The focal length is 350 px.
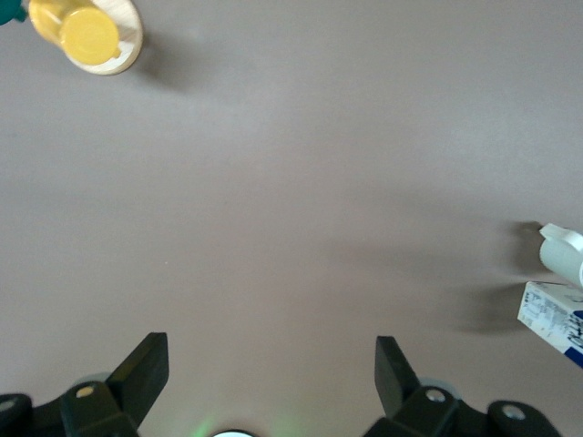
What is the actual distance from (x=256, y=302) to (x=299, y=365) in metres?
0.148

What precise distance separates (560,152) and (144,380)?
0.658m

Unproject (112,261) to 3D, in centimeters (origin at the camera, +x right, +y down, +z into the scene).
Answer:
(-32.7, 7.1, 63.2)

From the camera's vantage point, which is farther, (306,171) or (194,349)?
(194,349)

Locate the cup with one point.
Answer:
(564, 254)

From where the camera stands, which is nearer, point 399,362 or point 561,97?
point 399,362

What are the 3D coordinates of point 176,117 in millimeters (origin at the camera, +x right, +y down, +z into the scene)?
(-191, -169, 569)

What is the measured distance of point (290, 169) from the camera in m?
0.579

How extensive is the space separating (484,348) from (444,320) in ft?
0.302

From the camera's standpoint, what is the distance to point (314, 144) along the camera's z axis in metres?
0.568

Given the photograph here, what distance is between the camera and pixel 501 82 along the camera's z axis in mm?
532

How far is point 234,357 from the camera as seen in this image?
0.663m

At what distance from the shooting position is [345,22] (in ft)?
1.721

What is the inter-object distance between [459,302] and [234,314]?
15.78 inches

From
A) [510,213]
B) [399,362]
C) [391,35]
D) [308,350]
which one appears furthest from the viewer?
[308,350]

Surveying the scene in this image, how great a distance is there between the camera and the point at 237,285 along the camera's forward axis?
630 millimetres

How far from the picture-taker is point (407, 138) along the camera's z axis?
55.8 cm

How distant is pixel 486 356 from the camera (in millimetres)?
637
